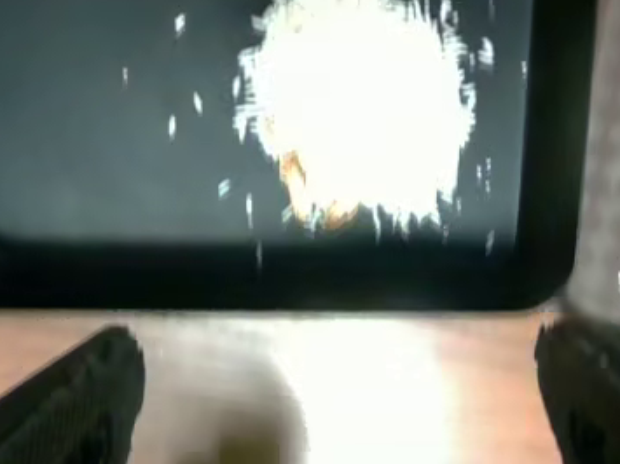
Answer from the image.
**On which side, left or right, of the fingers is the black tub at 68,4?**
It's left for the black tub at 68,4.

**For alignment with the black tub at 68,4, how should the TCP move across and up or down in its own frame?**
Move the gripper 0.114 meters left and 0.023 meters up.

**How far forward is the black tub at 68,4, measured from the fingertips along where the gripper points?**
Close to 0.176 meters.

